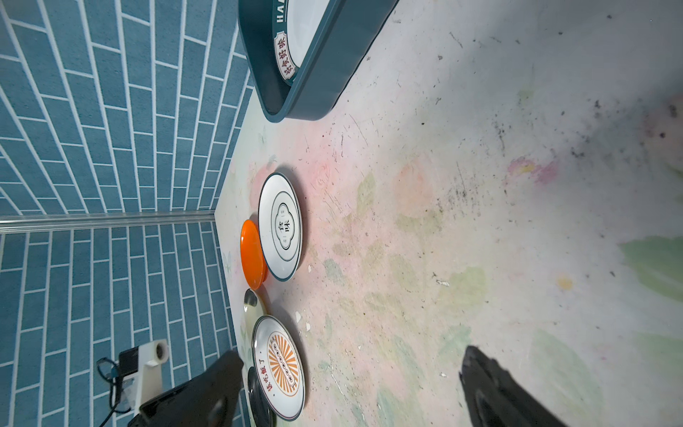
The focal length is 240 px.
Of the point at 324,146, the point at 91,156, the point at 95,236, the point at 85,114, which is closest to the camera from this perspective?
the point at 324,146

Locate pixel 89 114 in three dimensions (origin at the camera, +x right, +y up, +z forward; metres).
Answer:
(-0.521, 0.206, 0.486)

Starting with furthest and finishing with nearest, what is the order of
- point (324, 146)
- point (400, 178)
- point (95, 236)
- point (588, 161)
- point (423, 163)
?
1. point (95, 236)
2. point (324, 146)
3. point (400, 178)
4. point (423, 163)
5. point (588, 161)

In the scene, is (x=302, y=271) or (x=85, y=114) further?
(x=85, y=114)

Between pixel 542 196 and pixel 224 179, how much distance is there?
0.80m

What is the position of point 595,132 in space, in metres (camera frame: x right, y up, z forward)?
(0.140, 0.049, 0.135)

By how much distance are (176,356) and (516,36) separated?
3.200 ft

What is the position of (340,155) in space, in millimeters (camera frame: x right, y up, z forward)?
(-7, 82, 309)

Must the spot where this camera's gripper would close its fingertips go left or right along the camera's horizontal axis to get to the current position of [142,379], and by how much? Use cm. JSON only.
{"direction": "left", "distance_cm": 25.1}

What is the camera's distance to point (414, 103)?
22.2cm

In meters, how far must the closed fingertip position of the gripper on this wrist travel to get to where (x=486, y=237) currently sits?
0.14

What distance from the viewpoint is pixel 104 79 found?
1.452ft

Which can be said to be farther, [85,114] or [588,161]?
[85,114]

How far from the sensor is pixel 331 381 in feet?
1.17

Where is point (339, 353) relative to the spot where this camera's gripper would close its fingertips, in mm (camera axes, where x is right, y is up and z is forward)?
(-9, -120, 243)

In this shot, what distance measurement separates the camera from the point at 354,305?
0.31m

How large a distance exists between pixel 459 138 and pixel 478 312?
0.13 metres

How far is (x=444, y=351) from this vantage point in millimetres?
216

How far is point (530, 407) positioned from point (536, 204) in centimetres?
13.5

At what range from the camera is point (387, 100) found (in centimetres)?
24.5

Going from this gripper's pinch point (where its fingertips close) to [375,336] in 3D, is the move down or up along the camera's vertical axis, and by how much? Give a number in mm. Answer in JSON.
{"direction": "down", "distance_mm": 73}

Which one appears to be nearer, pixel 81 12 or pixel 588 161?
pixel 588 161

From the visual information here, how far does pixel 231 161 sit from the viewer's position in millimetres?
740

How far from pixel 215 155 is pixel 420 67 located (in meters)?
0.66

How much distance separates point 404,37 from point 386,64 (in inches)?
1.02

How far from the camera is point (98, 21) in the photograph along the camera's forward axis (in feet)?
1.23

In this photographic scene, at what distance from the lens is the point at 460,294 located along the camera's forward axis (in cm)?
20.0
